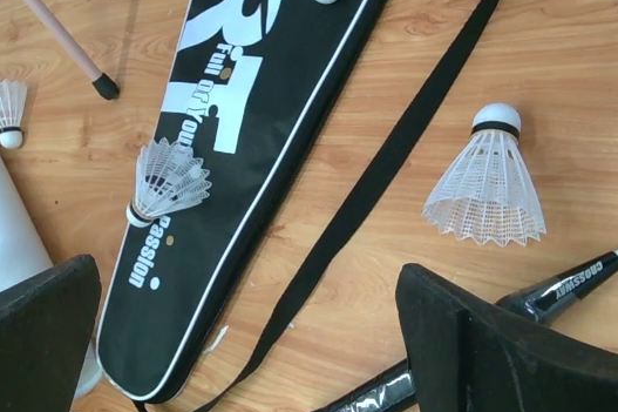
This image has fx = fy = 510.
The white tube at (9, 251) appears at a camera distance of 50.4 cm.
The bag strap at (411, 127) appears at a camera distance of 33.7 cm.
The shuttlecock at (483, 204) appears at a camera distance of 25.7 cm.
Relative to my fingers, the white tube at (9, 251) is on my left.
